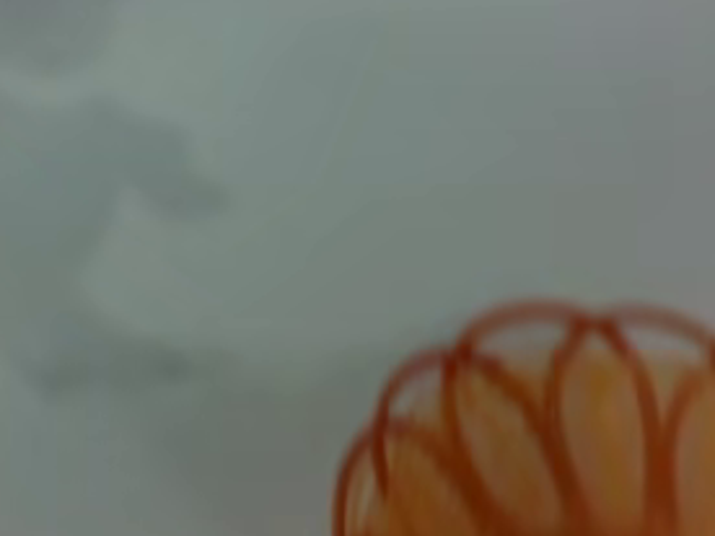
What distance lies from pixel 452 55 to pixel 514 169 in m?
0.053

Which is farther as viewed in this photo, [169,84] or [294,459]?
[169,84]

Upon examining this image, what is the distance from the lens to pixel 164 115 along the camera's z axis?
491 millimetres

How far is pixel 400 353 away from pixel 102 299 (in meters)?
0.086

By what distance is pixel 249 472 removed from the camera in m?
0.404

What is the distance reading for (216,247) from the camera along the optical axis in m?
0.455

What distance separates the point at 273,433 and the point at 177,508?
0.033 m

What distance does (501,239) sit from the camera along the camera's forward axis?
0.457 meters

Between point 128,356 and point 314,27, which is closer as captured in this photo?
point 128,356

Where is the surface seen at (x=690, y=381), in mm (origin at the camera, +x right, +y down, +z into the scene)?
(77, 27, 371)

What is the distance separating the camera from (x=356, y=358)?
42.9cm

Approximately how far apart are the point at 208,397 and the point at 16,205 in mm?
94

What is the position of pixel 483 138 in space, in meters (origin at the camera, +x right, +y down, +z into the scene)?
(0.038, -0.039, 0.484)

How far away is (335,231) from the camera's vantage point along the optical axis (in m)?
0.459

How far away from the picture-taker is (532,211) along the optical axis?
1.521ft

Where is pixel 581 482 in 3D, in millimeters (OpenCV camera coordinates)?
(51, 49, 363)

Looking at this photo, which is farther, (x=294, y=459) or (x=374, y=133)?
(x=374, y=133)

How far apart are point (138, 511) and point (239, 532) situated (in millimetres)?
27

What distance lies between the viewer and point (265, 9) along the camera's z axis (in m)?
0.523

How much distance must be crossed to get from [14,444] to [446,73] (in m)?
0.185

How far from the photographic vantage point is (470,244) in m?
0.455
